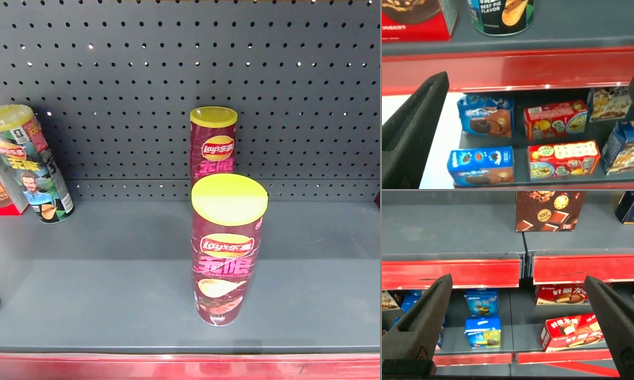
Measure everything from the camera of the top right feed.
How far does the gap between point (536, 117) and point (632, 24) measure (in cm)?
35.0

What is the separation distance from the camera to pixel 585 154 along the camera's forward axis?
48.2 centimetres

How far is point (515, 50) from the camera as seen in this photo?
0.230 metres

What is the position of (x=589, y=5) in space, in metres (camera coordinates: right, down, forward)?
(0.096, -0.104, 0.269)

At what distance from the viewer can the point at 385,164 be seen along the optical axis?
0.249 ft

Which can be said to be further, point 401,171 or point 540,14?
point 540,14

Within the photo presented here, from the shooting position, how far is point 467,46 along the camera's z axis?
0.773 feet

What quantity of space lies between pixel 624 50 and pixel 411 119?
20.5cm

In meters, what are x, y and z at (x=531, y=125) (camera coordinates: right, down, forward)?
(0.057, 0.077, 0.567)

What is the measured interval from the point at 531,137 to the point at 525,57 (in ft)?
1.302

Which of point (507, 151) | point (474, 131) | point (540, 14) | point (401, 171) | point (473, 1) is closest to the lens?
point (401, 171)

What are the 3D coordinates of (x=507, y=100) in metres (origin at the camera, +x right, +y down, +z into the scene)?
(0.000, 0.014, 0.585)

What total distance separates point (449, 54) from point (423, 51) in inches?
1.05

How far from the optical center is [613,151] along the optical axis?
0.477m

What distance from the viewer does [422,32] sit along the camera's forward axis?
23.5 centimetres

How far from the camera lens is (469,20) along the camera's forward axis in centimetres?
26.2

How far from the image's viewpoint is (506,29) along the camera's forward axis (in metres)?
0.235

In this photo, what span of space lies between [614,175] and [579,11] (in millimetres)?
416

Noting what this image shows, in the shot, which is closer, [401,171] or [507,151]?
[401,171]

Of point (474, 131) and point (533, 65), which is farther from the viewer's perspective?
point (474, 131)

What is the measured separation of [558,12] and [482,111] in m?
0.361

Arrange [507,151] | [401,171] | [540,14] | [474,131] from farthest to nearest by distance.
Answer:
1. [474,131]
2. [507,151]
3. [540,14]
4. [401,171]

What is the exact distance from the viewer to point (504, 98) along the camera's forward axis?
1.933 feet
